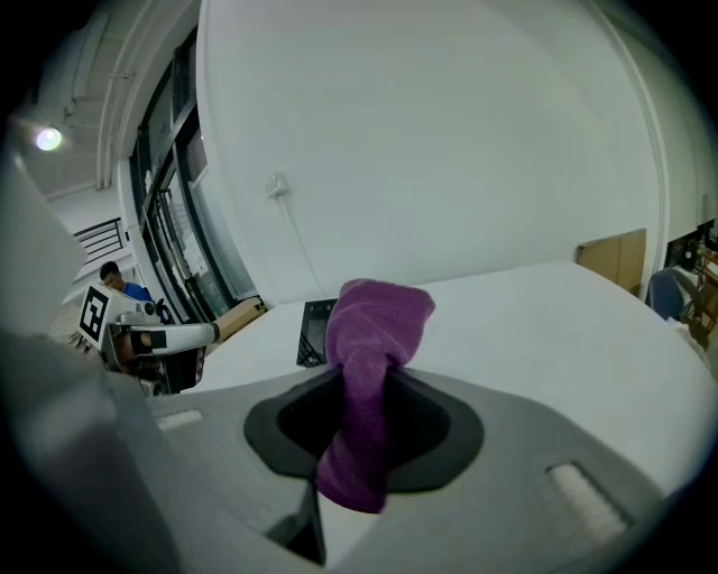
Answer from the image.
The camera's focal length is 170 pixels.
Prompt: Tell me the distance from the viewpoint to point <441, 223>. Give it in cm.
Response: 50.6 cm.

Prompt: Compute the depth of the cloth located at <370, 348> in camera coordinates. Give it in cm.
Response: 9.6 cm.

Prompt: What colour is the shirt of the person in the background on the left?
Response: Blue

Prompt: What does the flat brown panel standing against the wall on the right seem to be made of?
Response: Cardboard

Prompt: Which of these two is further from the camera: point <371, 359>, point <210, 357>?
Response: Point <210, 357>.

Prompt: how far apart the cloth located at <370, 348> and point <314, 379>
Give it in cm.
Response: 3.6 cm.

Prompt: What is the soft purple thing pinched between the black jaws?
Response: It is a purple cloth, held in the gripper.

